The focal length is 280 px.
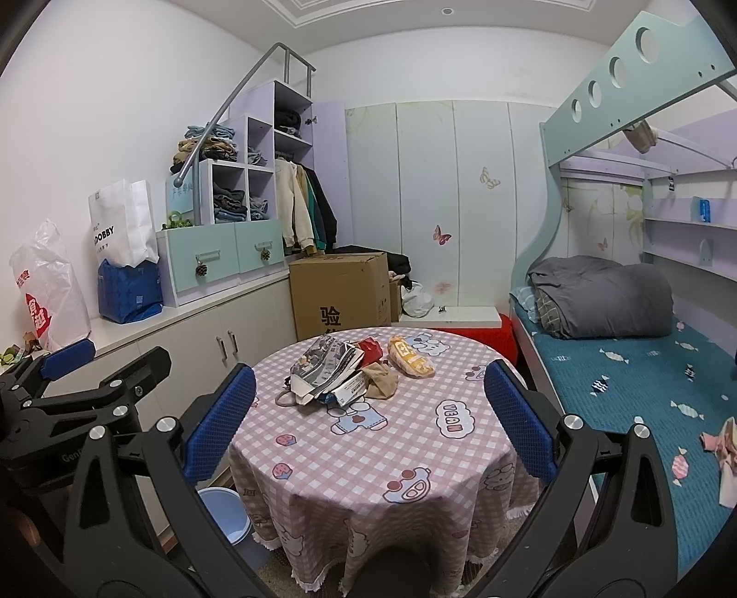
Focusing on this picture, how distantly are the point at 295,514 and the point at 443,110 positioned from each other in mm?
2134

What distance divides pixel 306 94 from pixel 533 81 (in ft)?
5.638

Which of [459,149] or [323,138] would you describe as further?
[323,138]

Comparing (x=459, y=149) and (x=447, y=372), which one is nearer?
(x=447, y=372)

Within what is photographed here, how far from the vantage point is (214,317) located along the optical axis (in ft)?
3.161

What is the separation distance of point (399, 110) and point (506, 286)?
1.452 metres

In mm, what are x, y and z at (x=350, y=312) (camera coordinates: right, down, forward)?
(-91, 140, 1379)

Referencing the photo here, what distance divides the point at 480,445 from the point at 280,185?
157.3 centimetres

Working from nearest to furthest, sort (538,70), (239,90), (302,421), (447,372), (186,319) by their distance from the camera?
(302,421), (447,372), (186,319), (239,90), (538,70)

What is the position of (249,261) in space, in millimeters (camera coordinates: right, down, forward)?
(-584, -111, 1294)

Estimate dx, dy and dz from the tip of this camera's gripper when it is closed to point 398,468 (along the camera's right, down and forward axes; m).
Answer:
(0.035, 0.198, 0.176)

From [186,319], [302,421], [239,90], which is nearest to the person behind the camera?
[302,421]

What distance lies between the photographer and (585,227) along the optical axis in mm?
1527

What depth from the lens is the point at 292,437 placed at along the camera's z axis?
0.371 m

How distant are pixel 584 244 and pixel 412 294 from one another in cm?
129.8

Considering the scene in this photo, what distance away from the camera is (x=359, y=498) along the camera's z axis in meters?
0.260

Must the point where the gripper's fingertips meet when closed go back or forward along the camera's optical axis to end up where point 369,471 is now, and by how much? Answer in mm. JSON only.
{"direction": "forward", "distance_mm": 174}

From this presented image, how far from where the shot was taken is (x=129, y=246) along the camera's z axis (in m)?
0.695

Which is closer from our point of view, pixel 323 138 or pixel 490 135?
pixel 490 135

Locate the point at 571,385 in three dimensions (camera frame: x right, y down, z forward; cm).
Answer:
(72.8, 36.6, 78.3)

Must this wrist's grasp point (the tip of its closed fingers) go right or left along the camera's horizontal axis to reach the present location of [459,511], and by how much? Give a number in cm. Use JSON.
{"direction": "right", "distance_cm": 11.2}

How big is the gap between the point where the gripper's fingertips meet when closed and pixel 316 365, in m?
0.392

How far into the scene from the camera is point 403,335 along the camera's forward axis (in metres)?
0.739

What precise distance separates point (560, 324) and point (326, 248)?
1381 mm

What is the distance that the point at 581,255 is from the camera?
1.558 metres

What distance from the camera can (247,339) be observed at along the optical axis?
1.141 metres

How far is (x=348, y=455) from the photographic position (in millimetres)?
335
